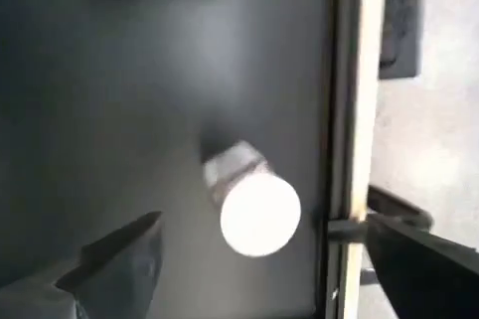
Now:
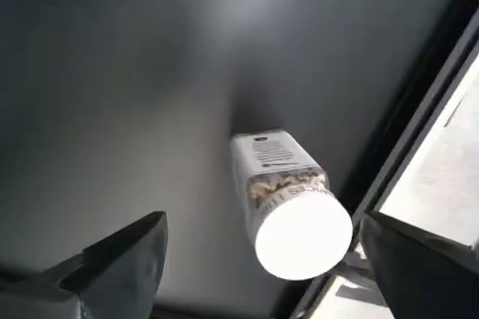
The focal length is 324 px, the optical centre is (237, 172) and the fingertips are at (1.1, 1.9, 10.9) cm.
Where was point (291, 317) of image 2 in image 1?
[328, 300]
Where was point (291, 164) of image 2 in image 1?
[241, 163]
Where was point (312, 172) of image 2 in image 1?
[256, 162]
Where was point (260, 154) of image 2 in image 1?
[222, 166]
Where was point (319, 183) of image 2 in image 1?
[262, 168]
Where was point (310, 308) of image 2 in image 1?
[340, 284]
